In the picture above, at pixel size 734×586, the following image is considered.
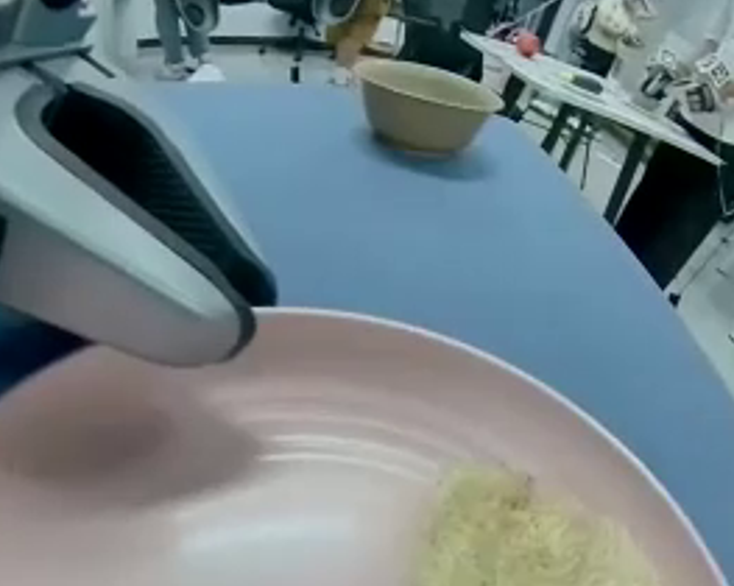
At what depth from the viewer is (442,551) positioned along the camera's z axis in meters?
0.098

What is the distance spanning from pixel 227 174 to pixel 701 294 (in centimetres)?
260.4

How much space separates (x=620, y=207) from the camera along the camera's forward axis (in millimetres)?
1415

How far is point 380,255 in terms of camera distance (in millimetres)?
235

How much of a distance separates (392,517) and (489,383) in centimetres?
5.5

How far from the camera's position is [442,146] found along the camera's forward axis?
33.7cm

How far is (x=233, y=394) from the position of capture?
0.136m

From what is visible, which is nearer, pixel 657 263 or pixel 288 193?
pixel 288 193

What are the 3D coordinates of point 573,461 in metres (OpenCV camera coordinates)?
(0.067, 0.052, 0.118)

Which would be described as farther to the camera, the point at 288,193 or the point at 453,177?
the point at 453,177

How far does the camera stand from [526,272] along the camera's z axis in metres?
0.242

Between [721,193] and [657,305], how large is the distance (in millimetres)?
1336

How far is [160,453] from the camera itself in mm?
121

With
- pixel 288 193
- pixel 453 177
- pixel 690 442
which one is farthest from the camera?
pixel 453 177

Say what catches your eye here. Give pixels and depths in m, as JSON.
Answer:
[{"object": "plate", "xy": [163, 556], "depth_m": 0.102}]

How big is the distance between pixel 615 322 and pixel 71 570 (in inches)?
10.61

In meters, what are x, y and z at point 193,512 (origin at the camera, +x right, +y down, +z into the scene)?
(-0.055, 0.061, 0.113)

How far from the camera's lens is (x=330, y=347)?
140 mm
